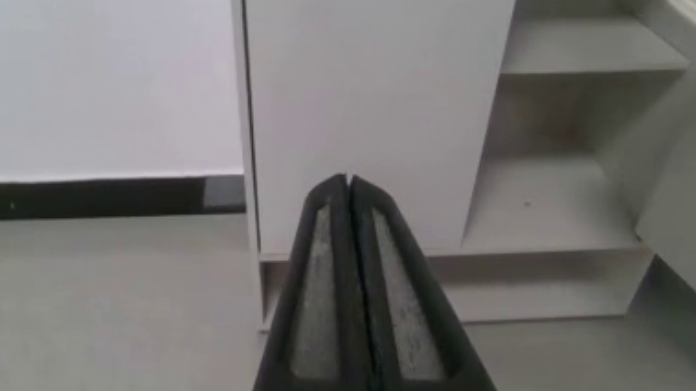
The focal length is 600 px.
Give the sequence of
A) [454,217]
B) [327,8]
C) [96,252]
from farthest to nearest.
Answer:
[96,252] → [454,217] → [327,8]

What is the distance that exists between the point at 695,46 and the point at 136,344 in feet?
2.266

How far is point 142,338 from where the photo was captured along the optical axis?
0.715 m

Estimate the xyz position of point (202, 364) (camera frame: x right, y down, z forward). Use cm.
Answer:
(-17.5, 20.2, 69.6)

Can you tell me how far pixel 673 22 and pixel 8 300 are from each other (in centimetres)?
84.8

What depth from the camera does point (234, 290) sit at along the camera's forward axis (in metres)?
0.783

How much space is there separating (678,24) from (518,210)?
0.254m

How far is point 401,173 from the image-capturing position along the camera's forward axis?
608 mm

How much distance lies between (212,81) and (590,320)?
1.922ft

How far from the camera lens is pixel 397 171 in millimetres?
606

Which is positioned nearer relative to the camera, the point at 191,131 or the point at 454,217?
the point at 454,217

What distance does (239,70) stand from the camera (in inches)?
20.12

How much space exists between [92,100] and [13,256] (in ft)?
0.815

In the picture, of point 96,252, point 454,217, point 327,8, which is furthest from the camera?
point 96,252

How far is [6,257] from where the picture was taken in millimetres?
792

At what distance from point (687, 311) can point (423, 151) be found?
0.486 meters

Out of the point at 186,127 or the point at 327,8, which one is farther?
the point at 186,127

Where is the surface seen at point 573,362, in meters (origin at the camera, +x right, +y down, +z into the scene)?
(0.274, 0.205, 0.749)

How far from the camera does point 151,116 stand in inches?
31.40

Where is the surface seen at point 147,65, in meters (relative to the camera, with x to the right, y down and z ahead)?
(-0.259, -0.168, 0.756)

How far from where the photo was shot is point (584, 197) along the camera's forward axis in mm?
770

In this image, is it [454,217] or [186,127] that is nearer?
[454,217]

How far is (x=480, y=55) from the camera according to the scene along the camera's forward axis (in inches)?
21.34
